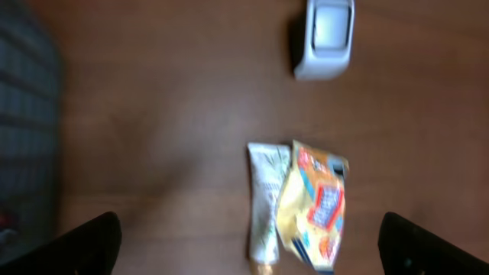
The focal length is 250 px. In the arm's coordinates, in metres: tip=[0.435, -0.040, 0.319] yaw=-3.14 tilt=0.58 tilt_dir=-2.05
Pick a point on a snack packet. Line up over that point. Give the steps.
Snack packet: at (311, 199)
Where the gripper would land: (187, 167)
Gap right in the image ≈ 0.207 m
Gap up in the image ≈ -0.053 m
Image right, in the arm's axes = (cos(yaw), sin(yaw)) = (cos(-3.14), sin(-3.14)) = (-1.000, -0.002)
Image up, in the arm's axes = (-sin(yaw), cos(yaw)) = (0.002, -1.000)
Move = gap right · image right + gap up · image up = 0.207 · (-1.000, -0.002) + (-0.053) · (0.002, -1.000) = (-0.207, 0.053) m
Goal = tip + move = (0.435, -0.040) + (-0.207, 0.053) = (0.228, 0.013) m
Distance to move = √((-0.207)² + 0.053²) = 0.214 m
Lined up before the move (within 0.02 m)? 0.214 ≥ 0.02, so no
